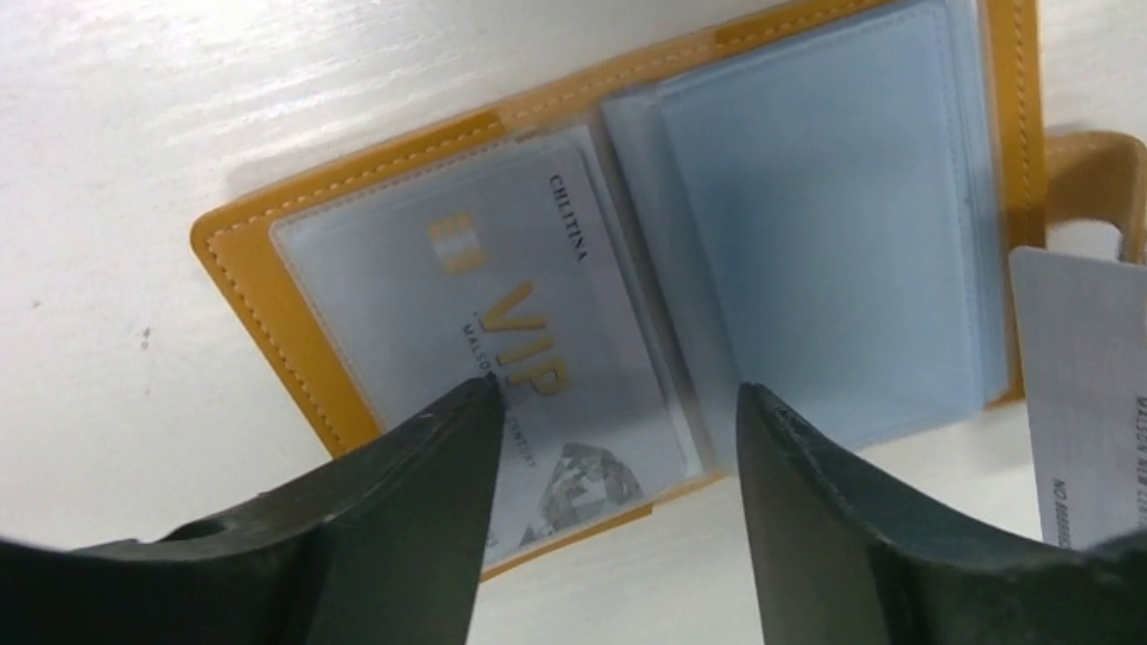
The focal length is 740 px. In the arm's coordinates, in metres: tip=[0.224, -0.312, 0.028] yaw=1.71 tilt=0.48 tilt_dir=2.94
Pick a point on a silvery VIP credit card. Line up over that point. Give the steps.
Silvery VIP credit card: pixel (451, 267)
Spot straight below the gripper: (615, 377)
Gap right in the picture ~ -0.030 m
Gap up in the picture ~ 0.027 m
Picture right, in the arm's axes = (cos(yaw), sin(yaw)) = (cos(1.71), sin(1.71)) = (-0.139, 0.990)
Picture up, in the arm's axes = (-sin(yaw), cos(yaw)) = (-0.990, -0.139)
Move = gap right * picture right + gap up * picture up = -0.030 * (-0.139, 0.990) + 0.027 * (-0.990, -0.139) = (-0.023, -0.033) m
Goal = tip + move = (0.224, -0.312) + (-0.023, -0.033) = (0.201, -0.345) m
Distance to move = sqrt((-0.023)**2 + (-0.033)**2) = 0.040 m
Lined up before the move (within 0.02 m)? 0.040 >= 0.02, so no
